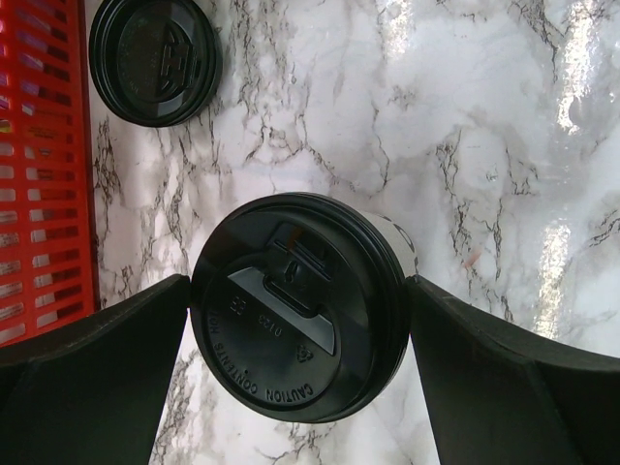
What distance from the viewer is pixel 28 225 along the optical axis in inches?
10.17

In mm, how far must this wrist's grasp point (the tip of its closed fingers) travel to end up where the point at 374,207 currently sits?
112

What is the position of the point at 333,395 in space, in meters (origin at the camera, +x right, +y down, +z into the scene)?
(0.007, 0.055, 0.131)

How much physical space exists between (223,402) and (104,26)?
0.29m

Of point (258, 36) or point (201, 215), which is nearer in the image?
point (258, 36)

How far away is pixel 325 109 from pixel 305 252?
0.480 feet

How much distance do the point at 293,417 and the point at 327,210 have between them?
76mm

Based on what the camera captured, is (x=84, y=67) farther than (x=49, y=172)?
Yes

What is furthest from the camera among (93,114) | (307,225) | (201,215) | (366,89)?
(93,114)

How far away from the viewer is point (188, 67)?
10.16 inches

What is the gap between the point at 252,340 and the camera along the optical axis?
0.467ft

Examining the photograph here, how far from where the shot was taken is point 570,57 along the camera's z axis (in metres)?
0.20

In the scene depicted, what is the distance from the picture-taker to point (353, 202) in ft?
0.81

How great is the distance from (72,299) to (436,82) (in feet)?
1.01

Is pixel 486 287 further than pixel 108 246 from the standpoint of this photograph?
No

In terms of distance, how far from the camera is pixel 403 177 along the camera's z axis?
0.24m

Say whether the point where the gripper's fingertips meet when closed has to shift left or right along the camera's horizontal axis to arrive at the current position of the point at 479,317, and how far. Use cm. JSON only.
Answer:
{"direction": "right", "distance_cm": 5.0}

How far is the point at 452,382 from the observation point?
0.10 metres

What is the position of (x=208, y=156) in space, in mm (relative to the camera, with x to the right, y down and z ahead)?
(-77, -59, 279)

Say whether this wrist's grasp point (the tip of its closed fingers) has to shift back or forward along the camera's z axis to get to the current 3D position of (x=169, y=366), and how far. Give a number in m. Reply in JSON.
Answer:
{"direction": "back", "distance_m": 0.020}

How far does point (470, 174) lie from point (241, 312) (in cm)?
15.8

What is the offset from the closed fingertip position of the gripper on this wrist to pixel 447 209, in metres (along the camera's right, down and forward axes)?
(0.088, -0.035, 0.080)

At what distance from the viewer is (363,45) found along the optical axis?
0.24 m

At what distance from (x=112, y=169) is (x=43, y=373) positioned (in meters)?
0.28

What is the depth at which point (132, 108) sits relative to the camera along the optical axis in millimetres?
271

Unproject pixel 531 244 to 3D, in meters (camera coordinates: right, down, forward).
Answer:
(0.126, 0.004, 0.216)

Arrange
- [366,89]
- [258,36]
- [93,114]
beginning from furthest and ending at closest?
[93,114] > [258,36] > [366,89]
